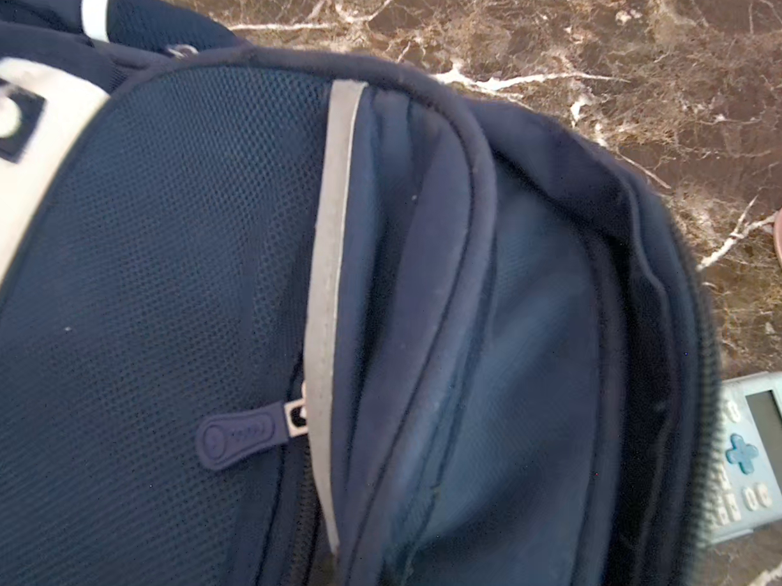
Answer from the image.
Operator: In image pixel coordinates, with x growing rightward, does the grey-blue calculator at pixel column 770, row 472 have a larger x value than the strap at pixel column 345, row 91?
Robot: yes
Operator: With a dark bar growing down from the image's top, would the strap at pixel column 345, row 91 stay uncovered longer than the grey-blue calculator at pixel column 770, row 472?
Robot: no
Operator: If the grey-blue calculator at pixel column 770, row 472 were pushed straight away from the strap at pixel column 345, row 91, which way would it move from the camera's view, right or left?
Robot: right
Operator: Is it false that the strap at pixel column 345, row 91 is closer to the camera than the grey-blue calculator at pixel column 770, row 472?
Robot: no
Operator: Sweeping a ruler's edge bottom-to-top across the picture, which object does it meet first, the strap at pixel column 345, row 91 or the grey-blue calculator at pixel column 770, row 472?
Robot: the grey-blue calculator
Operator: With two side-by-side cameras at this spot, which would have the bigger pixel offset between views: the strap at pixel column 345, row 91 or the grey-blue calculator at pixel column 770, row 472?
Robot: the strap
